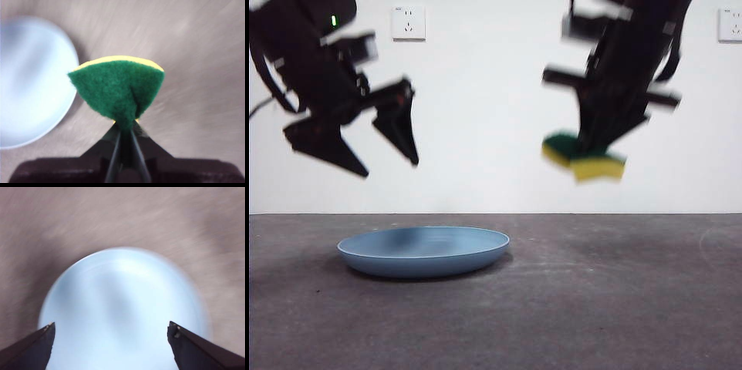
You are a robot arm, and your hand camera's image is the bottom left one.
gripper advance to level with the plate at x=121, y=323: 10.3 centimeters
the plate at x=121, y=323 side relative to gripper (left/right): right
